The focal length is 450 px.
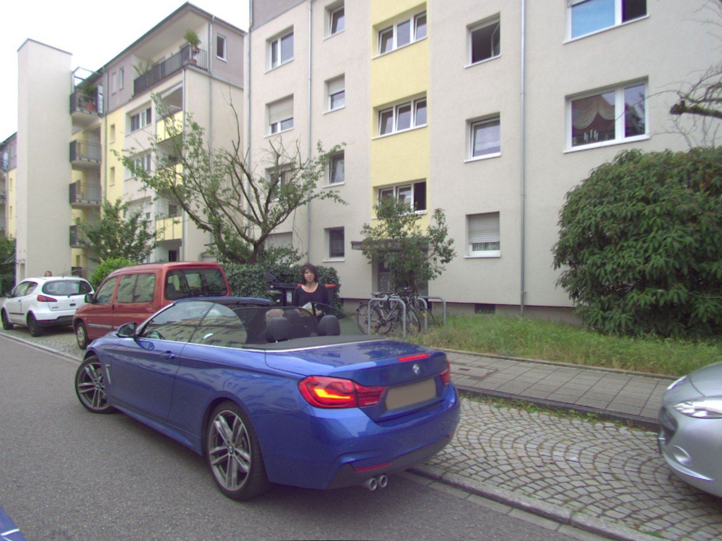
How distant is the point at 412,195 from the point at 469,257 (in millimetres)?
2924

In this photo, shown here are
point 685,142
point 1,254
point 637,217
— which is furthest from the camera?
point 1,254

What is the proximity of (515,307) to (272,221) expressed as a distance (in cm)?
853

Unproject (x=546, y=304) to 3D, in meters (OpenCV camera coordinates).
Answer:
(4.81, 0.84, 12.10)

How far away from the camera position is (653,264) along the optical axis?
7.55m

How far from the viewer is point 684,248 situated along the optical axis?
7.33m

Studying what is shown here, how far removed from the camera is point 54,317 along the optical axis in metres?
11.1

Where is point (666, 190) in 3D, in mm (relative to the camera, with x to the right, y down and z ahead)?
(5102, -1308, 7906)

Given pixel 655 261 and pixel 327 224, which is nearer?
pixel 655 261

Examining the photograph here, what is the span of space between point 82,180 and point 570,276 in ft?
109

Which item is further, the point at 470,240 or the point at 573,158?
the point at 470,240

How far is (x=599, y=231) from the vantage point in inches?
339

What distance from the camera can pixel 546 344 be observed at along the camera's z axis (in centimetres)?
768

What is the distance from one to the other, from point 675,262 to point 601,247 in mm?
3039

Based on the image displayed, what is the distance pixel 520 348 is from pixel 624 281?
218 centimetres

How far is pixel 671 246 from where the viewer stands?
750 centimetres

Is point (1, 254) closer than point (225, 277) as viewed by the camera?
No

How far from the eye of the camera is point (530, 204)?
40.5ft

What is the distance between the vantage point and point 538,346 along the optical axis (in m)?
7.66

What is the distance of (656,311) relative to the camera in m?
8.24

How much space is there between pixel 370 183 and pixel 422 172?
2.02 m

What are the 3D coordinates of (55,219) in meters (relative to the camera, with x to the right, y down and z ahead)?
(-20.21, -3.29, 28.44)

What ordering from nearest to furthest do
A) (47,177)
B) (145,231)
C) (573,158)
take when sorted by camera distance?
(573,158) → (145,231) → (47,177)
